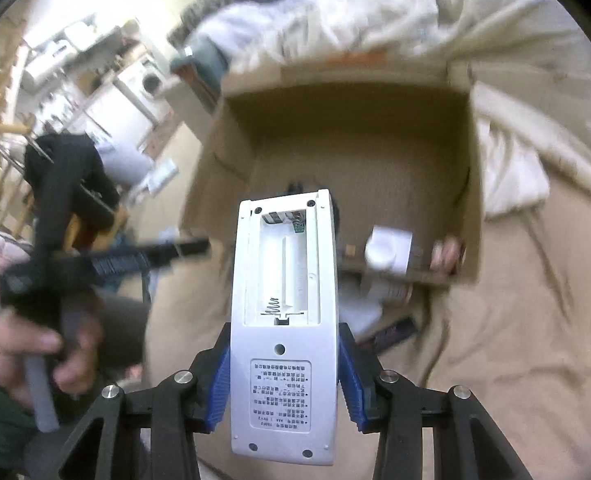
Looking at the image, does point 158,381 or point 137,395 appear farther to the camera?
point 158,381

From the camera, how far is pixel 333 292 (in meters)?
0.098

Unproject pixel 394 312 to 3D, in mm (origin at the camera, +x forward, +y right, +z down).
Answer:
(230, 99, 70)

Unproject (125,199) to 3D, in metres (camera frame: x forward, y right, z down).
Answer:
(1.681, -1.357, -0.365)

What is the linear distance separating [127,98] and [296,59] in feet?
8.468

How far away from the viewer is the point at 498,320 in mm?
183

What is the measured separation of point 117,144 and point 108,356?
184.8cm

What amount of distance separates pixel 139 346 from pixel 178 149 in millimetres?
1763

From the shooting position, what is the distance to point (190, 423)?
0.058 meters

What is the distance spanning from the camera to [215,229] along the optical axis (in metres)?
0.305

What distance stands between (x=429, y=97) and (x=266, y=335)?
257mm

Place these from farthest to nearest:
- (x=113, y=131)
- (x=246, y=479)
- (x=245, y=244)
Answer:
(x=113, y=131), (x=246, y=479), (x=245, y=244)

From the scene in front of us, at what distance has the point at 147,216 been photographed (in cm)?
138.6

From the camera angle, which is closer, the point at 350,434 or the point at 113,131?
the point at 350,434

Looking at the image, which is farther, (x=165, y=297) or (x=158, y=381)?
(x=165, y=297)

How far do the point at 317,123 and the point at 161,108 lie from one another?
2.864 metres

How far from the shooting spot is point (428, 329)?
20.7cm

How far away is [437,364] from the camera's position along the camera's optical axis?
0.610ft

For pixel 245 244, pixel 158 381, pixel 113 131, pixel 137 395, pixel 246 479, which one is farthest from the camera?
pixel 113 131

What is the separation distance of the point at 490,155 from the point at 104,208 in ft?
5.377

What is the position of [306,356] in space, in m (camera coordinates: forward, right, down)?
(0.091, 0.004, 0.046)

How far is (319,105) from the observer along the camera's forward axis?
0.879ft

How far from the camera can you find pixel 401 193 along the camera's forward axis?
27.3 centimetres
